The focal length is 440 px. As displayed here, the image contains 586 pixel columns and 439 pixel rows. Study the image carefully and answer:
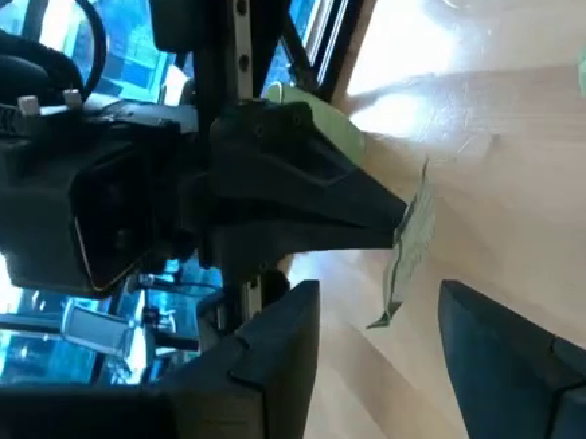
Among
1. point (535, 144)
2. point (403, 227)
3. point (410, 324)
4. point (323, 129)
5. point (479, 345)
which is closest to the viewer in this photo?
point (479, 345)

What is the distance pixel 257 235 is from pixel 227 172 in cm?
3.0

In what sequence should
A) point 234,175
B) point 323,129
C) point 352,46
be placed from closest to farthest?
point 234,175 < point 323,129 < point 352,46

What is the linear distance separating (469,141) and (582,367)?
283mm

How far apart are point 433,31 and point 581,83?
0.19m

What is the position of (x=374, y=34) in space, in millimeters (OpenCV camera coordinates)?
(96, -218, 506)

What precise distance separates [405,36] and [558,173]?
259 mm

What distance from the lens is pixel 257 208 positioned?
0.618 ft

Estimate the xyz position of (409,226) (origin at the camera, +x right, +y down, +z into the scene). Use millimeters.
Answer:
(40, 2, 147)

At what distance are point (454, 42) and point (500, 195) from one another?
16.0 cm

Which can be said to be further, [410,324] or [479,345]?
[410,324]

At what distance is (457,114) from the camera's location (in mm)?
337

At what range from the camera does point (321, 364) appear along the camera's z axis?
43.3 centimetres

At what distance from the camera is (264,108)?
0.17m

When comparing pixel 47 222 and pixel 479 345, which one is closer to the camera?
pixel 479 345

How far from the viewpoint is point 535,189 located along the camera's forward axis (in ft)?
0.83

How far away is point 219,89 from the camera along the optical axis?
0.18 metres

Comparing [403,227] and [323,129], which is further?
[323,129]

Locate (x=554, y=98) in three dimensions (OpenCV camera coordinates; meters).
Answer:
(0.162, -0.075, 0.256)

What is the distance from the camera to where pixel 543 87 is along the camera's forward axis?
266 mm

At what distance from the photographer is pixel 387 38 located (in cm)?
47.2

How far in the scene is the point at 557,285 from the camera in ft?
0.74

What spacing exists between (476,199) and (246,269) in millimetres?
187
